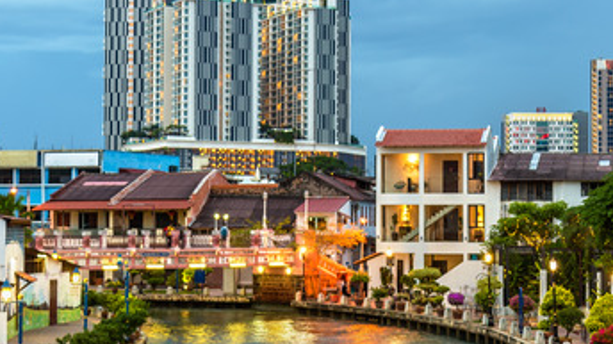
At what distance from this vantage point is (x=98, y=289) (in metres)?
79.7

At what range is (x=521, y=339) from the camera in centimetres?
5620

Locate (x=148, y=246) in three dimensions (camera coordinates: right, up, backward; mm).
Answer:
(-10348, -4954, -76162)

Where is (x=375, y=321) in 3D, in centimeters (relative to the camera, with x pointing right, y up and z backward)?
(459, -999, -7585)

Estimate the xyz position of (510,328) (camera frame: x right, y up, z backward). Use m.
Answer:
(11.03, -8.48, -60.97)

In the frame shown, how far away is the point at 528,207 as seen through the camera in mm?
63364

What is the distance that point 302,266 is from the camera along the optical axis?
7966cm

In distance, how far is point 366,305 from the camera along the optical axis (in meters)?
78.7

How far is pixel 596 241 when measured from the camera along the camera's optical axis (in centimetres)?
5678

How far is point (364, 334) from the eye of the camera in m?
67.8

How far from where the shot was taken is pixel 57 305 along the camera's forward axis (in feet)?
214

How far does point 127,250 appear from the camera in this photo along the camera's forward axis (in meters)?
74.7
